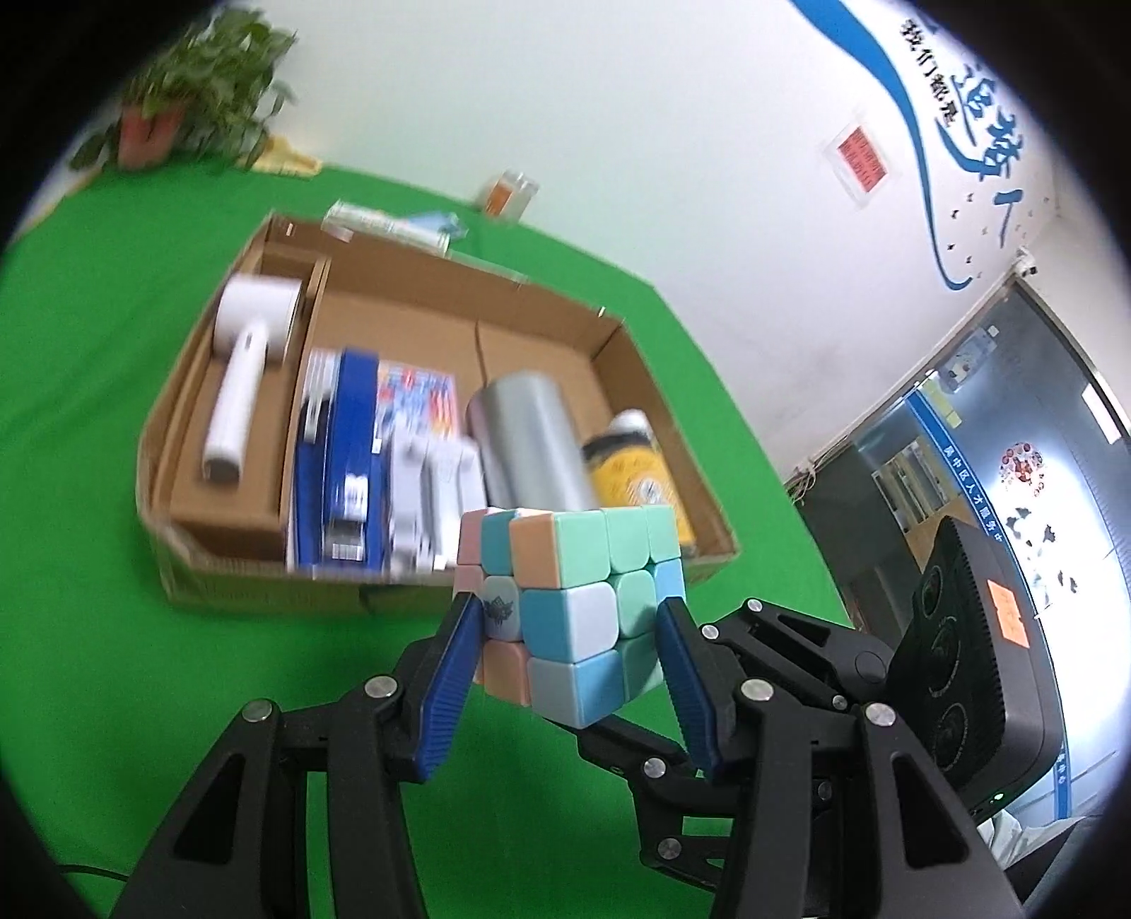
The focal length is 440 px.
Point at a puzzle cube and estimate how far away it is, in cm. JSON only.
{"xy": [575, 601], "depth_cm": 10.4}
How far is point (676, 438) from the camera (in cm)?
45.0
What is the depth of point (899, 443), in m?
1.934
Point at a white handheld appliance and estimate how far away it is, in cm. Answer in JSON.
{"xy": [241, 367], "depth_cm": 20.9}
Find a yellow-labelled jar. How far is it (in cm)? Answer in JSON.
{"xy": [636, 474], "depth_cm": 34.2}
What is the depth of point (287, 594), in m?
0.200
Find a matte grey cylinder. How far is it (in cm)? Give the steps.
Location: (529, 439)
Endpoints: (482, 462), (574, 434)
Span in pixels = sqrt((574 - 482)^2 + (462 - 434)^2) = 96 px
Physical span ≈ 7.3 cm
Distance = focal length * physical span / span in pixels = 440 * 7.3 / 96 = 33.5 cm
